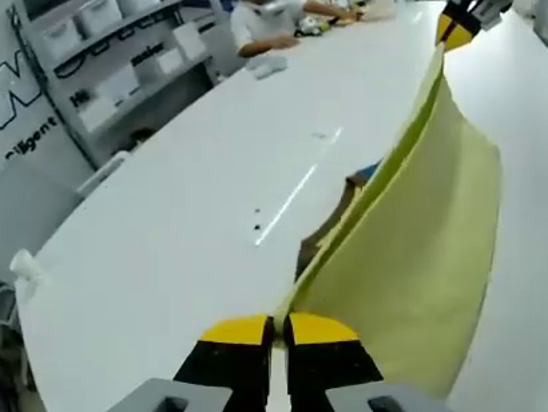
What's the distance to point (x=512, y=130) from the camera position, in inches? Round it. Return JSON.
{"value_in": 14}

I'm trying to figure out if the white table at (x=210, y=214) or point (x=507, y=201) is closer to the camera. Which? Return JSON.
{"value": "point (x=507, y=201)"}

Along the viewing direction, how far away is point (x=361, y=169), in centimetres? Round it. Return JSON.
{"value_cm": 42}

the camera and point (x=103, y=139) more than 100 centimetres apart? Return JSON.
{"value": true}

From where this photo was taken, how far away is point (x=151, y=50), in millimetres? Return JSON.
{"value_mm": 2203}

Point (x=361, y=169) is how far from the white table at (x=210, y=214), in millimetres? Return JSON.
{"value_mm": 251}

